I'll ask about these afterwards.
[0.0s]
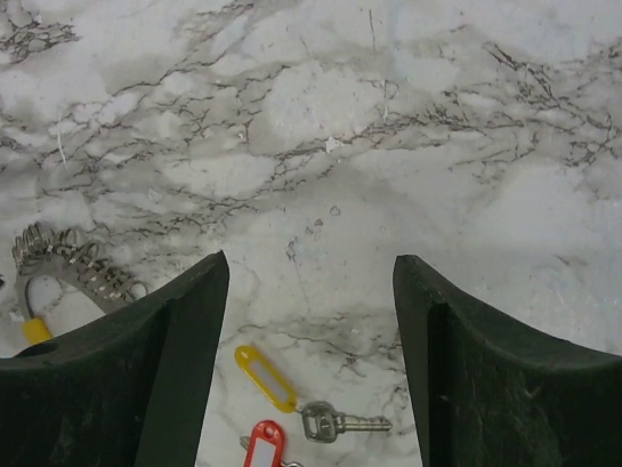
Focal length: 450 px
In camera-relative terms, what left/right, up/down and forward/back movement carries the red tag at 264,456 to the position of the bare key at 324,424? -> 3.7 centimetres to the right, 2.4 centimetres up and 0.9 centimetres back
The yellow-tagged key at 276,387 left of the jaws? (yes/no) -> Yes
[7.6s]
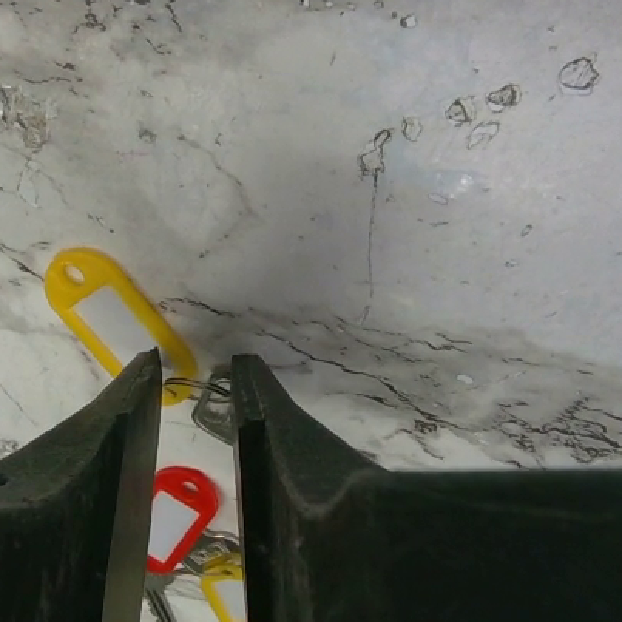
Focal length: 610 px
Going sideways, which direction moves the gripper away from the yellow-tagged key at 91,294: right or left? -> Right
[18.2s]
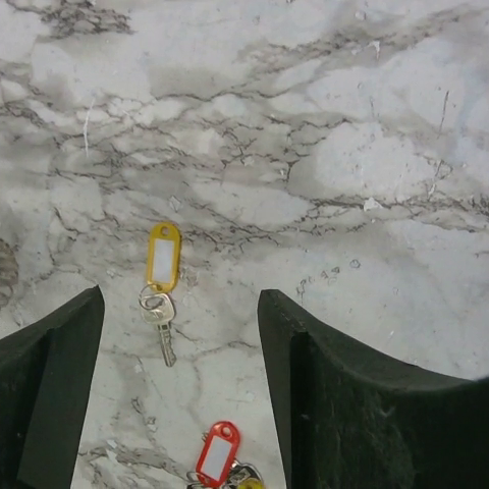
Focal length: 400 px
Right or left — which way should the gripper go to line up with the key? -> Left
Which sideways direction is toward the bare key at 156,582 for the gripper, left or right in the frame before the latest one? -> Left
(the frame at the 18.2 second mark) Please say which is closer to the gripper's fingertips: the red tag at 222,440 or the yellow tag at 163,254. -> The yellow tag
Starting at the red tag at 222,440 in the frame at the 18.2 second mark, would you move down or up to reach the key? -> Up
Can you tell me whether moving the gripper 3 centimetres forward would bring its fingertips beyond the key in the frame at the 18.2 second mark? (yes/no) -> No
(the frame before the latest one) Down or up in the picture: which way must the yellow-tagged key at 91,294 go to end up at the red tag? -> Down
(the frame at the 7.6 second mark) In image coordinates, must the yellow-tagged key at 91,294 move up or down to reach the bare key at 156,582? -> Down
